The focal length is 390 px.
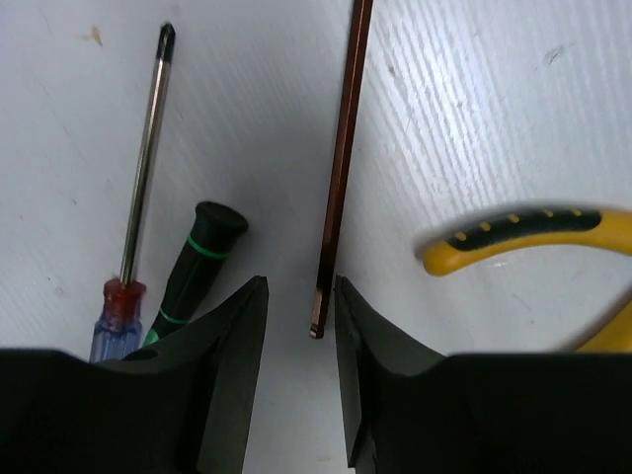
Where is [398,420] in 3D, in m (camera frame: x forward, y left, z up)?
(0.053, -0.011, -0.024)

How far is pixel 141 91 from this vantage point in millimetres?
136

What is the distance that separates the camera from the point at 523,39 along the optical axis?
0.122 m

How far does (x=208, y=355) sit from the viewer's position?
76mm

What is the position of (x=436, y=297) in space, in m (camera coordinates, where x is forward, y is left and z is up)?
(0.153, -0.048, -0.022)

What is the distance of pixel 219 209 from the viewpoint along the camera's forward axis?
14.1cm

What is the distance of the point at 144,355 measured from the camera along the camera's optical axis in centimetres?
7.4

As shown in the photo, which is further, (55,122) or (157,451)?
(55,122)

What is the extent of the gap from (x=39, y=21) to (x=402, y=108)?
0.127 metres

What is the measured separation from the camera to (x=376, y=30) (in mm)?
124

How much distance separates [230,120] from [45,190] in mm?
81

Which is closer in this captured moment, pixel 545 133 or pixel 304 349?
pixel 545 133

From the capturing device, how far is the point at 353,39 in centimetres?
12.4

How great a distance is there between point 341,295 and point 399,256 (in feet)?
0.118

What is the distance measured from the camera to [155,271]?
0.158 m

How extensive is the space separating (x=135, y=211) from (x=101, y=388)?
0.391 ft

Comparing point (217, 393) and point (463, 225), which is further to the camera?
point (463, 225)

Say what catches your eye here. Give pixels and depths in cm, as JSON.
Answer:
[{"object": "black-and-green screwdriver", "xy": [193, 259], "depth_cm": 14.0}, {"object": "blue-and-red screwdriver", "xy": [143, 168], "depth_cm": 14.3}, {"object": "brown hex key", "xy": [341, 168], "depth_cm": 13.6}]
